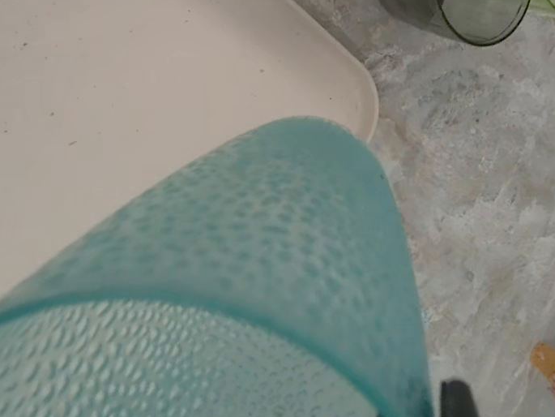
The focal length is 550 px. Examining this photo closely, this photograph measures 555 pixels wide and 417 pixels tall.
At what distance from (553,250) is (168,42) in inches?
14.20

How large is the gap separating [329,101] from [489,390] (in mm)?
291

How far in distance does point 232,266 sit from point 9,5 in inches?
9.34

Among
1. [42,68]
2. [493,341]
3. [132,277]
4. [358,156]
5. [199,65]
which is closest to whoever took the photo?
[132,277]

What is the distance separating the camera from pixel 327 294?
0.273ft

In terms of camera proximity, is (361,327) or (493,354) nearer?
(361,327)

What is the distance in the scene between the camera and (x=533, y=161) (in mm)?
421

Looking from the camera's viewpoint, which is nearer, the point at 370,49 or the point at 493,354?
the point at 370,49

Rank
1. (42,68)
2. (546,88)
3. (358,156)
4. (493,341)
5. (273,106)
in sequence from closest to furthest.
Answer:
(358,156) → (42,68) → (273,106) → (546,88) → (493,341)

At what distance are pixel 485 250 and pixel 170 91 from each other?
10.51 inches

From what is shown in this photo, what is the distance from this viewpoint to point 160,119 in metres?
0.307

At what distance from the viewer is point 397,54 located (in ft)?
1.139

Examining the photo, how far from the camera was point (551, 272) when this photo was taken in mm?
467

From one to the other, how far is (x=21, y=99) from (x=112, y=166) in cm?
4.9

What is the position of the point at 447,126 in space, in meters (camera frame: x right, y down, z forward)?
(0.121, -0.054, 0.379)

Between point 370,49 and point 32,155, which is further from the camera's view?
point 370,49

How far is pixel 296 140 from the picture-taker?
0.454 feet

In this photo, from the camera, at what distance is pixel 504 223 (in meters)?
0.427

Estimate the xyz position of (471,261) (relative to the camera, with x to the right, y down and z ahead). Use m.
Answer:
(0.153, 0.041, 0.424)

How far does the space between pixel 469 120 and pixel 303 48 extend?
5.67 inches

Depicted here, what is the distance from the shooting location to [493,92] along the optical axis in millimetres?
386

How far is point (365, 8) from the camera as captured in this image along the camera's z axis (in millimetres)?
330

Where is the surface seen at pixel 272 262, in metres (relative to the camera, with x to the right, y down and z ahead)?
(0.000, 0.007, 0.084)
